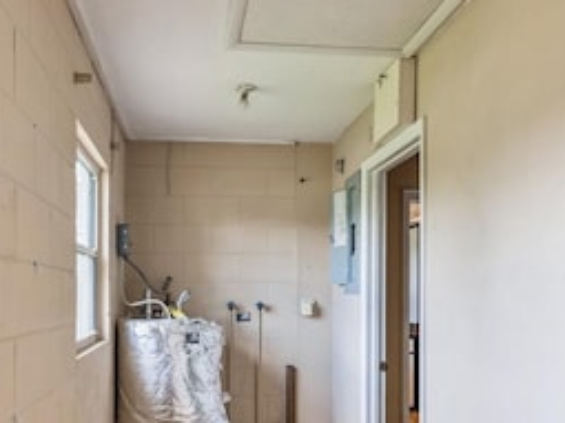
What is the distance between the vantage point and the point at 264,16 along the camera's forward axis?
7.22 feet

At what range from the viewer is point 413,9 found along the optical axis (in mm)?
2208

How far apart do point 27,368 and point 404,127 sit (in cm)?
187

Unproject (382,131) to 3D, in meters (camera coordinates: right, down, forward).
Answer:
(0.45, -0.35, 2.83)

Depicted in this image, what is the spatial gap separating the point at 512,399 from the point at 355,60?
5.27 ft

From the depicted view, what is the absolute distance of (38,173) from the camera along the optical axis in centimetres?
163

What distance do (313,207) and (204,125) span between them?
3.11 feet

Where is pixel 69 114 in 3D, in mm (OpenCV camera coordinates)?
(-753, -328, 2071)

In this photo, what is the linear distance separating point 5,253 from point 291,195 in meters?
2.83

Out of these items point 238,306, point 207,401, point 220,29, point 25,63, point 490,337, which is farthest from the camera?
point 238,306

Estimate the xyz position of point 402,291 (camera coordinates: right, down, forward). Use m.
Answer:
(0.77, 0.55, 3.85)

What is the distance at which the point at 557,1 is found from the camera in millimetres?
1676

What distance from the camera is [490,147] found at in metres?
1.97

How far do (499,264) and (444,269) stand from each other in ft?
1.27

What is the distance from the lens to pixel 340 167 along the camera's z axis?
3.89m

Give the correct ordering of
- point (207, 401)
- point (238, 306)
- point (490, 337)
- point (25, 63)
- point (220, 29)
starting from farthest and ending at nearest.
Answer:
point (238, 306) → point (207, 401) → point (220, 29) → point (490, 337) → point (25, 63)

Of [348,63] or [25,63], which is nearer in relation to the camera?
[25,63]

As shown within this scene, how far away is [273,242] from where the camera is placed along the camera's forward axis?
398 centimetres

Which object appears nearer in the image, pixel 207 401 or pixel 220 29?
pixel 220 29

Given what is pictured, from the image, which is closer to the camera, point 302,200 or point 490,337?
point 490,337

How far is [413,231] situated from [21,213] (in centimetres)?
362

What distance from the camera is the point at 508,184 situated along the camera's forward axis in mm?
1851

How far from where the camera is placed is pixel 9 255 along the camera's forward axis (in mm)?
1348
